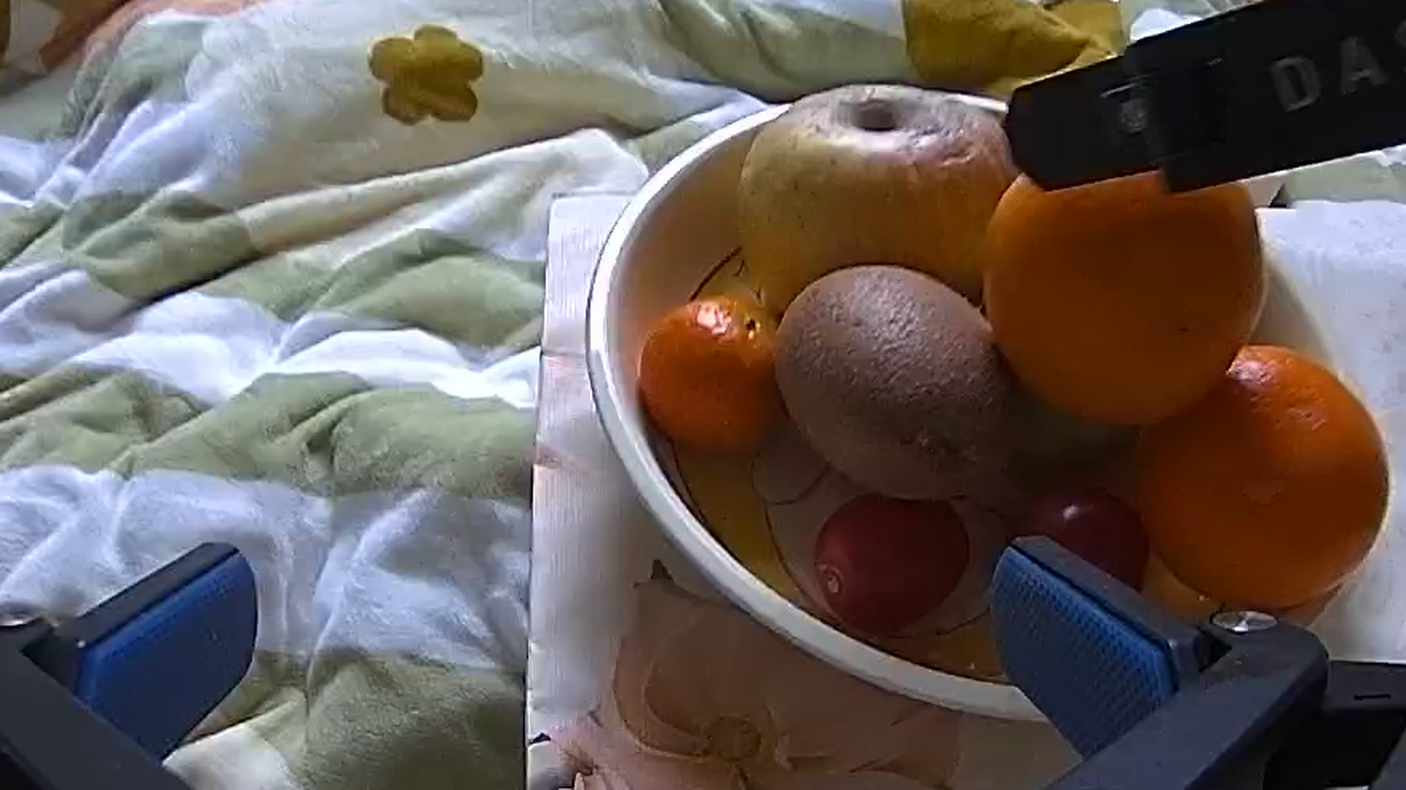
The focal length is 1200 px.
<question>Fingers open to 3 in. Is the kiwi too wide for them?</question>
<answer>no</answer>
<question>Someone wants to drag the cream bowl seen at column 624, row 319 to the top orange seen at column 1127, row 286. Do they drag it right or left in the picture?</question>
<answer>right</answer>
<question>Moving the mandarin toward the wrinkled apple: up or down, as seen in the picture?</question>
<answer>up</answer>
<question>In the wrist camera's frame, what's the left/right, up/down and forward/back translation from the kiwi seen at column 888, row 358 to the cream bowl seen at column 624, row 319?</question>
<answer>left: 2.0 in, up: 0.2 in, forward: 1.9 in</answer>
